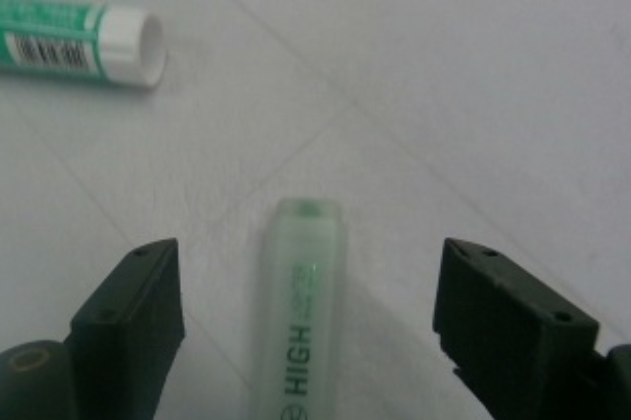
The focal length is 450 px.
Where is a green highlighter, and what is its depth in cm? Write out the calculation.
Location: (304, 238)
Opposite edges: (259, 343), (337, 348)
Size in pixels = √((337 − 259)² + (348 − 343)²) = 78 px
Actual size ≈ 2.2 cm
Depth = focal length × actual size / size in pixels = 450 × 2.2 / 78 = 12.7 cm
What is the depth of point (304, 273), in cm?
13.0
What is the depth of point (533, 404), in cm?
7.1
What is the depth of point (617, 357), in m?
0.065
